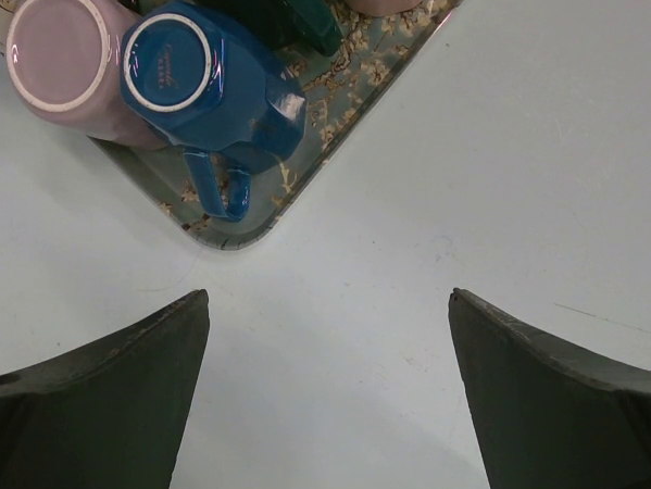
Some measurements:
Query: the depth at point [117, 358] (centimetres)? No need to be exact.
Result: 9cm.
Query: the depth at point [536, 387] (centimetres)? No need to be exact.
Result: 8cm.
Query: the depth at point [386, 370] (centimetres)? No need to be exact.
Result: 31cm.
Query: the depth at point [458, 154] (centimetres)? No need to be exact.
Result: 29cm.
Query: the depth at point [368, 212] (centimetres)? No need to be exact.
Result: 31cm.
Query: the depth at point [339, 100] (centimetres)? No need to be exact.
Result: 30cm.
